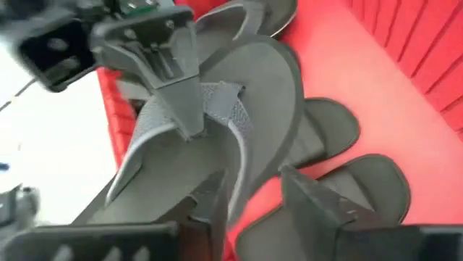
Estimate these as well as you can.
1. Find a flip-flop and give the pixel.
column 217, row 138
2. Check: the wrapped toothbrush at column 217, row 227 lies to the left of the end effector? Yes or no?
Not in frame.
